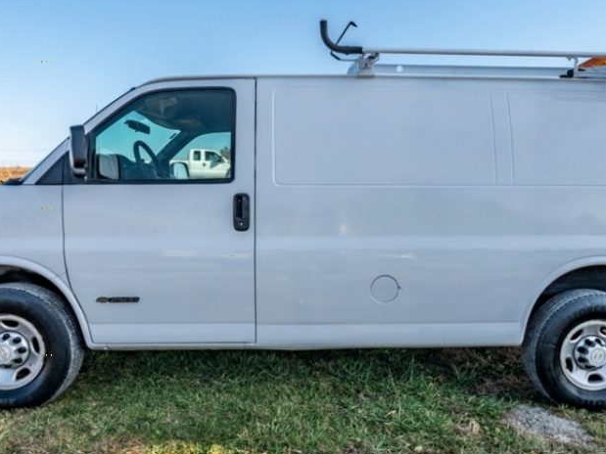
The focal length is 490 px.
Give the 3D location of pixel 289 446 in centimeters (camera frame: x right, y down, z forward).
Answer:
(-8, 125, 283)

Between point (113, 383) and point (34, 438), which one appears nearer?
point (34, 438)

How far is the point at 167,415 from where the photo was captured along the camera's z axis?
10.4 feet

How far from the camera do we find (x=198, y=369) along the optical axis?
3.87 meters

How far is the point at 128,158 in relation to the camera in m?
3.31

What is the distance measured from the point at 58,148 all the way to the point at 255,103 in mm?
1342

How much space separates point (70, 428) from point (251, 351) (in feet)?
4.94

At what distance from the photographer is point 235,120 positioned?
3.27 m

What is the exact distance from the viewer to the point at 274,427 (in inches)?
118

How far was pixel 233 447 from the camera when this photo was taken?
9.27ft

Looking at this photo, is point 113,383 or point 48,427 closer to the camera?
point 48,427

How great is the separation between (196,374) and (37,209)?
5.35 feet

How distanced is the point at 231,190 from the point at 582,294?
245 centimetres

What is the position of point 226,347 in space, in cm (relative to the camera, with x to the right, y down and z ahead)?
(-51, 80, 331)

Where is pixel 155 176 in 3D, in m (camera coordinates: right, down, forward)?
(-0.98, -0.34, 3.28)

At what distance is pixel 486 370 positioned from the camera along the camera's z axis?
12.9 feet

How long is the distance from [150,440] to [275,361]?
1.30m

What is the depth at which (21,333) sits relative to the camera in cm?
329

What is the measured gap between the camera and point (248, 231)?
319 cm

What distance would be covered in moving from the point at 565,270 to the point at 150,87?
3.05 meters
